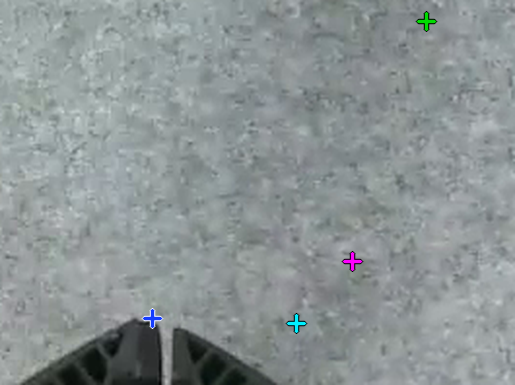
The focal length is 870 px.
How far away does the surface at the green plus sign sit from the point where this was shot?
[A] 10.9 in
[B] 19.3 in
A

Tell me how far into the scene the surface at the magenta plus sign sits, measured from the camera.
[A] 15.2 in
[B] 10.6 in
B

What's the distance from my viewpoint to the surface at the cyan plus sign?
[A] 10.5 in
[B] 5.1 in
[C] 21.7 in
A

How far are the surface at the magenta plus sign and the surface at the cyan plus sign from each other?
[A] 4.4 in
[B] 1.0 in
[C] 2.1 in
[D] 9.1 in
B

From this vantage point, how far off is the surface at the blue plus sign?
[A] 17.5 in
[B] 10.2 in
B

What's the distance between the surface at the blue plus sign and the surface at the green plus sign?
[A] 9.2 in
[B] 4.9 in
B

